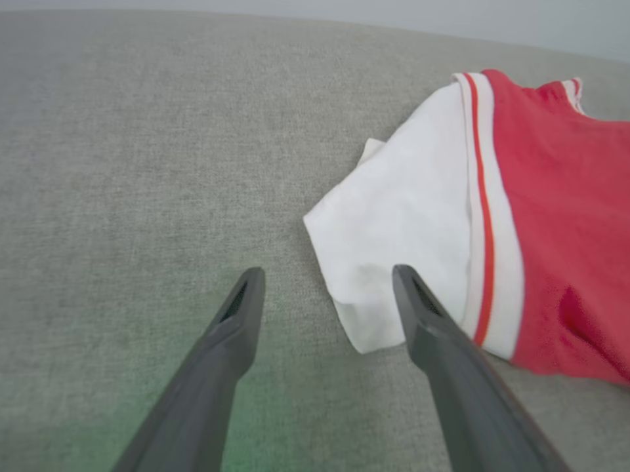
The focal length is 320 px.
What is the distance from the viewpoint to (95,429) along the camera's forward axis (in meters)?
0.104

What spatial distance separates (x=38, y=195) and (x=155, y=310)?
8.1 cm

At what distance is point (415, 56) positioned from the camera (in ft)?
0.729

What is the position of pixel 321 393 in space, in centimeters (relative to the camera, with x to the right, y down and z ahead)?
(0.2, 5.5, 11.3)

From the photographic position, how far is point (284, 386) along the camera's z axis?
0.114 metres

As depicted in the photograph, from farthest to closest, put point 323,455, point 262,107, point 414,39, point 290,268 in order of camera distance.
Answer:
1. point 414,39
2. point 262,107
3. point 290,268
4. point 323,455

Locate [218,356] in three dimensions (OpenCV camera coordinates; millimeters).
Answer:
(-21, 26, 73)

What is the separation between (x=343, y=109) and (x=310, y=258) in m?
0.099

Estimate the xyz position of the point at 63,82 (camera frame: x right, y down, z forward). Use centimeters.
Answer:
(-14.4, -8.8, 18.5)

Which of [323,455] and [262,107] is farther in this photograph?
[262,107]

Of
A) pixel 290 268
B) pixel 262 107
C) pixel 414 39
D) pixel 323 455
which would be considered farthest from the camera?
pixel 414 39

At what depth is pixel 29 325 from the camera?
117 mm

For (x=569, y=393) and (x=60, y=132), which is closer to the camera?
(x=569, y=393)

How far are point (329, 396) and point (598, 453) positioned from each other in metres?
0.104

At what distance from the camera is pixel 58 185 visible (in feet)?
0.480

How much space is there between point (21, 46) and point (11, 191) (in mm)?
130

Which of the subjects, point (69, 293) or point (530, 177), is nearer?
point (69, 293)

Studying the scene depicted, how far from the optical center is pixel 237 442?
0.346 ft

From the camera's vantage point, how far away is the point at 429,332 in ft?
0.248

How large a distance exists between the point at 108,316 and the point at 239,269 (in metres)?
0.049

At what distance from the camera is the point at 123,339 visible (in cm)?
11.7

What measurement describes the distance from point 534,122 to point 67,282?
234 mm

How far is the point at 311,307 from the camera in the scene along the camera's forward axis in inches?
4.99
